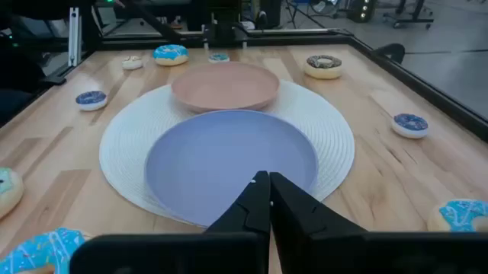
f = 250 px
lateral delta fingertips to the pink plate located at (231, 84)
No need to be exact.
left 0.04 m
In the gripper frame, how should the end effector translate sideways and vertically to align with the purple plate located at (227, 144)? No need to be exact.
left 0.03 m and down 0.07 m
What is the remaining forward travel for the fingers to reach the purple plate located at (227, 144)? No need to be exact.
0.21 m
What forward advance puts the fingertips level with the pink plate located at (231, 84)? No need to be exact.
0.39 m
